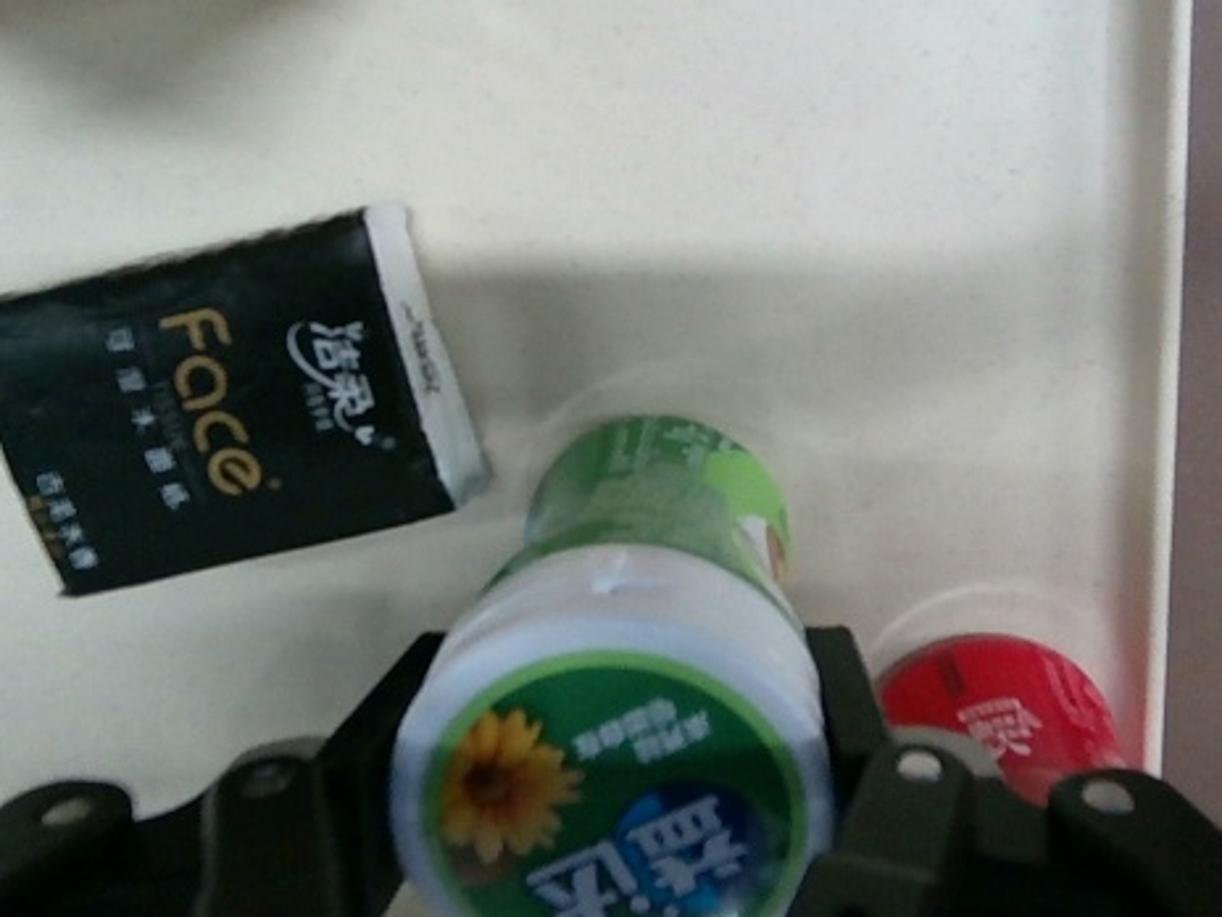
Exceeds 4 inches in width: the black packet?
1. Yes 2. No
2. No
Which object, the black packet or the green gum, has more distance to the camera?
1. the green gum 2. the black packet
2. the black packet
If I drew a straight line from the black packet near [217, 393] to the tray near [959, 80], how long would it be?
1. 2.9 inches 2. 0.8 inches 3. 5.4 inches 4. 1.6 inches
3. 5.4 inches
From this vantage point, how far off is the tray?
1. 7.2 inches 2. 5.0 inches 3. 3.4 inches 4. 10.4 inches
1. 7.2 inches
